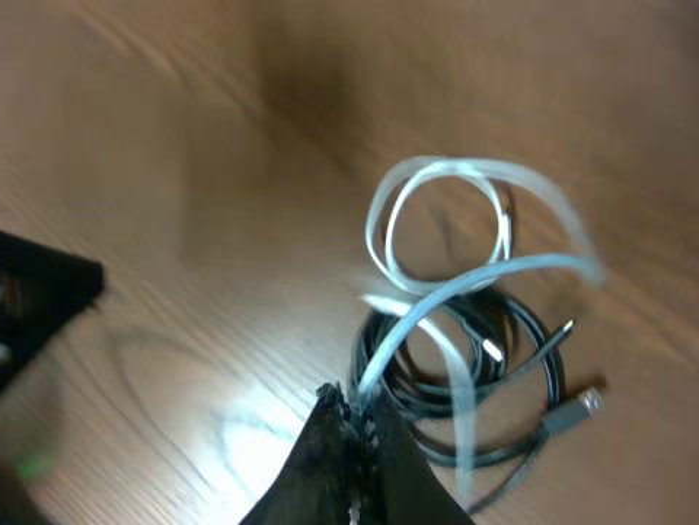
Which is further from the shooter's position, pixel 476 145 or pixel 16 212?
pixel 16 212

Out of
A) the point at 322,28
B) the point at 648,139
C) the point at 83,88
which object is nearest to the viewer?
the point at 648,139

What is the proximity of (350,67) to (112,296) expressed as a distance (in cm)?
27.3

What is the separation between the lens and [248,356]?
36.8 centimetres

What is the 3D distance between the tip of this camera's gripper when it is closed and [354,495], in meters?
0.032

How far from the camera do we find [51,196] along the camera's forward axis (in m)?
0.417

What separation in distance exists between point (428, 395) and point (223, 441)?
162 mm

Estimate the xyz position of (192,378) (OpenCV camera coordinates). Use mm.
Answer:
(-125, 92, 375)

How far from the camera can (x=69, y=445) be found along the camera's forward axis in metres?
0.391

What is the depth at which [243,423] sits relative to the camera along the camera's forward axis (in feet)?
1.192

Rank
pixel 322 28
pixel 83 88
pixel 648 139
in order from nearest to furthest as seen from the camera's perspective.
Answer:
pixel 648 139 < pixel 322 28 < pixel 83 88

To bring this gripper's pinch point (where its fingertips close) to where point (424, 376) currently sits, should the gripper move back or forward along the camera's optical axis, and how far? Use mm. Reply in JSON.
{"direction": "forward", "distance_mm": 246}

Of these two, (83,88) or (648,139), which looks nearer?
(648,139)

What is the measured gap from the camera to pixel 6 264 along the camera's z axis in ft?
0.521

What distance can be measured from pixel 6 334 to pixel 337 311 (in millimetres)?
225

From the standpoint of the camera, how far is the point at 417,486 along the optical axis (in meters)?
0.063

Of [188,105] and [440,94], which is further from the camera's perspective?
[188,105]

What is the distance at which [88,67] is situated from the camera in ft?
1.389

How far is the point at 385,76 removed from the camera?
1.210 feet

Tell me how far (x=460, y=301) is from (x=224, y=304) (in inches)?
7.18

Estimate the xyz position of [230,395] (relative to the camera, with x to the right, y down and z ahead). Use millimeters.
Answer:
(-92, 104, 367)

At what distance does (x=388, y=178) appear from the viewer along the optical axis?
36.0 centimetres

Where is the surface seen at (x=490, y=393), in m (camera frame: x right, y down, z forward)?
(0.098, 0.091, 0.331)

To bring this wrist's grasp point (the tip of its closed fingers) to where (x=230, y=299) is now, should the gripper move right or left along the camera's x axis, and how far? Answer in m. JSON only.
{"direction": "left", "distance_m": 0.093}

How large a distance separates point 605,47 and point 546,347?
8.65 inches

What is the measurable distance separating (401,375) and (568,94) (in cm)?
23.7

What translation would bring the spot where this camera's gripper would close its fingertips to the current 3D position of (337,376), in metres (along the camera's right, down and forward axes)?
(-0.008, 0.051, 0.258)
